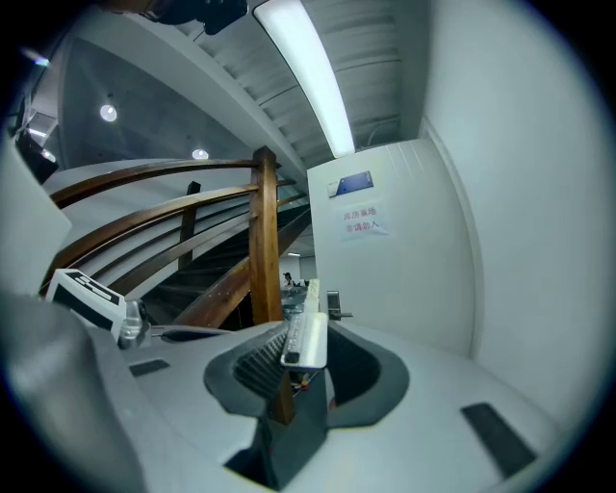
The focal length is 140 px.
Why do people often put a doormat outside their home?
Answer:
It lets people wipe dirt off their shoes before going inside.
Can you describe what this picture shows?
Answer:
It is a fisheye view from a gripper indoors, with a pale door carrying a paper sign on the right and brown wooden railings on the left.
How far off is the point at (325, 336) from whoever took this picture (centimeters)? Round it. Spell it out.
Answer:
Ten centimetres
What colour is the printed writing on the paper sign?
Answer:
Red
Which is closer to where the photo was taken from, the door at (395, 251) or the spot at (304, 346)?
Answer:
The spot at (304, 346)
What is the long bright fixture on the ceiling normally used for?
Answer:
It is used to light up the room.
